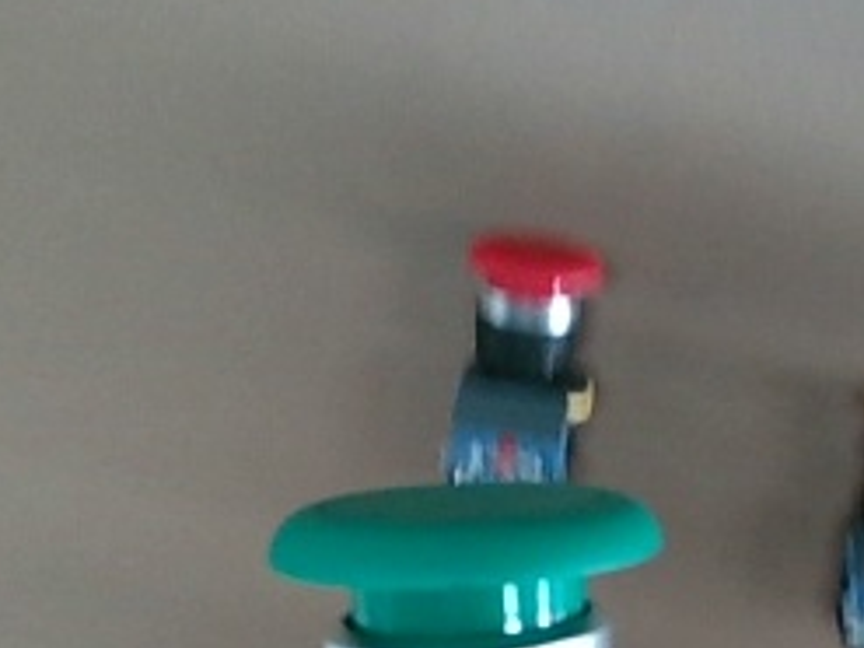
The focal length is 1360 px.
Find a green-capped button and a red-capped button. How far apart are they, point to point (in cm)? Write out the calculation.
Green-capped button: at (442, 565), depth ~ 13.2 cm
Red-capped button: at (536, 267), depth ~ 37.4 cm
Difference in the image plane ~ 6.9 cm
Depth difference = 37.4 - 13.2 = 24.2 cm
Total distance = sqrt(difference in the image plane**2 + depth difference**2) = sqrt(6.9**2 + 24.2**2) = 25.2 cm
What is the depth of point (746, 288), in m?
0.40
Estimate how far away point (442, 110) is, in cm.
38.3
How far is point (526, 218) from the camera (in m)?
0.39
